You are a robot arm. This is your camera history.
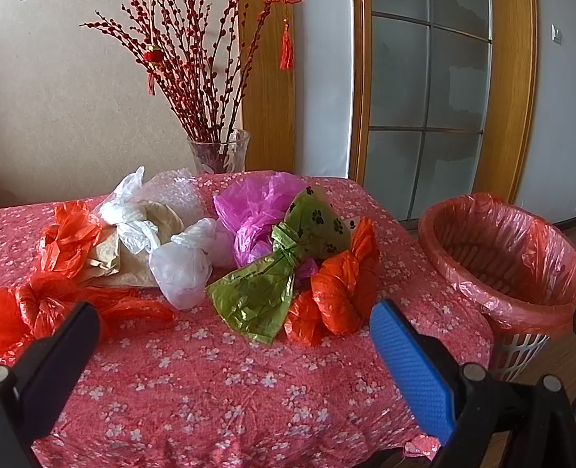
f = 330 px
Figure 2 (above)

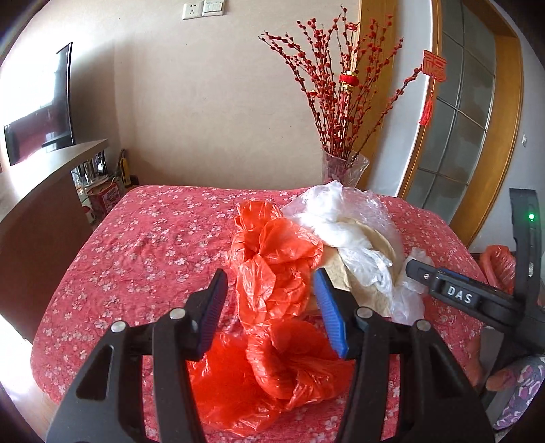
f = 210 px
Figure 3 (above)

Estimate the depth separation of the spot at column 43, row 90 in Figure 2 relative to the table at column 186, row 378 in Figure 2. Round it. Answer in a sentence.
Along the optical axis, the spot at column 43, row 90 in Figure 2 is offset behind the table at column 186, row 378 in Figure 2 by 0.50 metres.
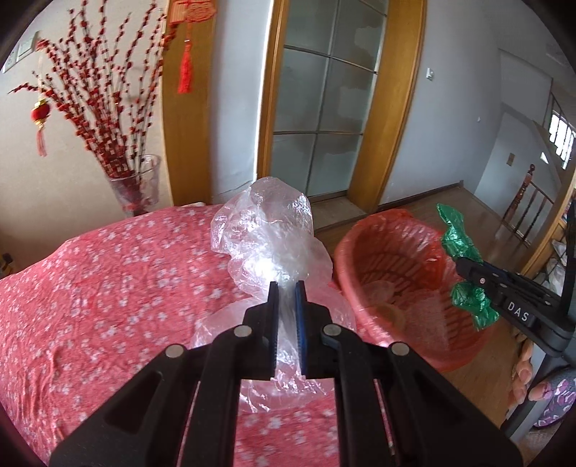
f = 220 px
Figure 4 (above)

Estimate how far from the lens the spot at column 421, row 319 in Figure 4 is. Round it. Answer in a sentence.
The spot at column 421, row 319 in Figure 4 is at a depth of 0.31 metres.
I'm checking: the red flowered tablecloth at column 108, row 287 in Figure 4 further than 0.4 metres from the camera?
No.
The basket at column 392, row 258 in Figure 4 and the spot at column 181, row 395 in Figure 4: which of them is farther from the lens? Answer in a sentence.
Between the spot at column 181, row 395 in Figure 4 and the basket at column 392, row 258 in Figure 4, the one that lies farther from the camera is the basket at column 392, row 258 in Figure 4.
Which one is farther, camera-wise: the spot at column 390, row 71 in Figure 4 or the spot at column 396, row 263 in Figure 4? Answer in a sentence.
Ranking the spot at column 390, row 71 in Figure 4 and the spot at column 396, row 263 in Figure 4 by depth, the farther comes out as the spot at column 390, row 71 in Figure 4.
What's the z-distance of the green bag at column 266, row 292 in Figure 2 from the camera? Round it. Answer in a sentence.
Measured from the camera, the green bag at column 266, row 292 in Figure 2 is 0.27 metres away.
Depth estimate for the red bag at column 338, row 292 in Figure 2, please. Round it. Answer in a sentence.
From the lens, the red bag at column 338, row 292 in Figure 2 is about 0.26 metres away.
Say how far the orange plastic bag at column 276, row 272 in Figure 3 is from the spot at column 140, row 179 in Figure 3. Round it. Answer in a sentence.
The orange plastic bag at column 276, row 272 in Figure 3 and the spot at column 140, row 179 in Figure 3 sit about 1.01 metres from each other.
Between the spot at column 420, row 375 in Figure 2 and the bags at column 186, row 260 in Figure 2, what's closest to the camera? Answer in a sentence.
The nearer to the camera, of the spot at column 420, row 375 in Figure 2 and the bags at column 186, row 260 in Figure 2, is the spot at column 420, row 375 in Figure 2.
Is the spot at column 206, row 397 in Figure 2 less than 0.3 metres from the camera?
Yes.
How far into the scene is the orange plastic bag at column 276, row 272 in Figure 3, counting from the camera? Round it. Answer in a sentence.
Judging by eye, the orange plastic bag at column 276, row 272 in Figure 3 is 0.19 metres from the camera.
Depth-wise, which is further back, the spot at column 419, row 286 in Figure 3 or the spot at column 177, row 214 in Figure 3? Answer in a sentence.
Given the spot at column 419, row 286 in Figure 3 and the spot at column 177, row 214 in Figure 3, the farther one from the lens is the spot at column 177, row 214 in Figure 3.
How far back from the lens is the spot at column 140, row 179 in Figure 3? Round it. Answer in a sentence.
The spot at column 140, row 179 in Figure 3 is at a depth of 0.90 metres.
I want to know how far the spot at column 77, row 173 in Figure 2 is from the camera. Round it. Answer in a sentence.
From where the picture was taken, the spot at column 77, row 173 in Figure 2 is about 0.89 metres away.
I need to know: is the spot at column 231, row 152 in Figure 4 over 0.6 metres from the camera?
Yes.
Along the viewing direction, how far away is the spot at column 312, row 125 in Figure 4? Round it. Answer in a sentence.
The depth of the spot at column 312, row 125 in Figure 4 is 1.24 metres.
